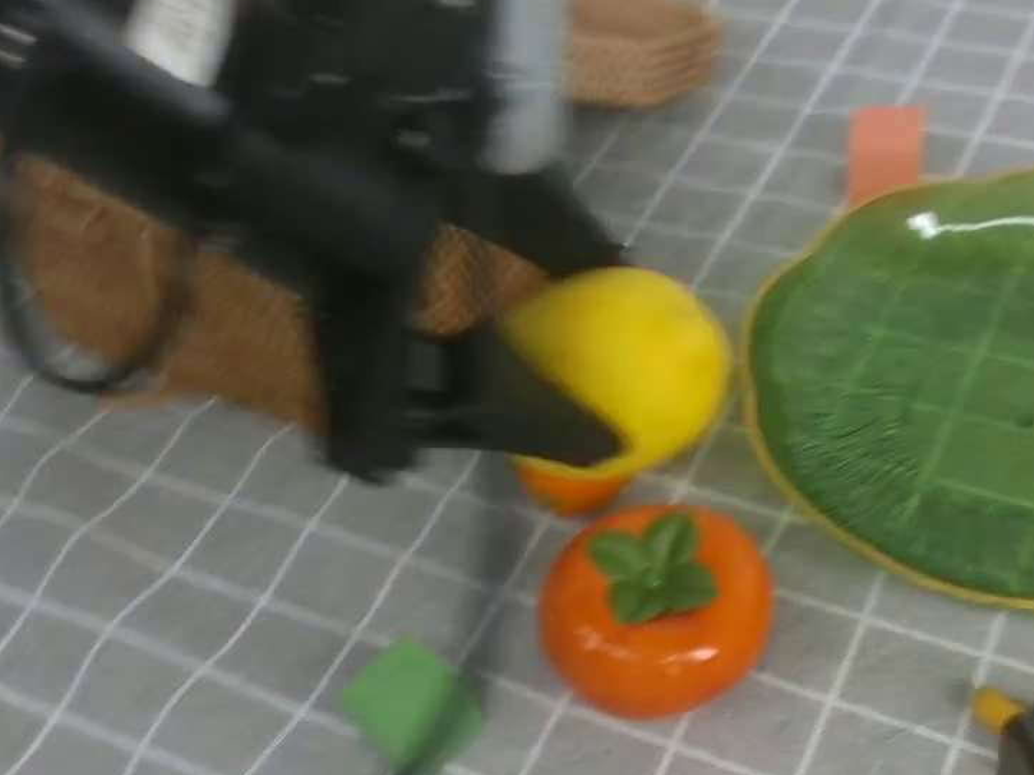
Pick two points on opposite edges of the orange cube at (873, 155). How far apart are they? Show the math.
Real span ≈ 3.6 cm
Endpoints: (847, 155), (922, 157)
Span in the image = sqrt((922 - 847)^2 + (157 - 155)^2) = 75 px
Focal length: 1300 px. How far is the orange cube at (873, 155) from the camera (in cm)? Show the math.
Distance from the camera = focal length * real span / span in the image = 1300 * 3.6 / 75 = 62.4 cm
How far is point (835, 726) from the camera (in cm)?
48.4
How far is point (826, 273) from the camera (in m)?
0.601
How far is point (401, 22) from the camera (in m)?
0.309
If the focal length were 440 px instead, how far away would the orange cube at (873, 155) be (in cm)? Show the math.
Distance from the camera = focal length * real span / span in the image = 440 * 3.6 / 75 = 21.1 cm
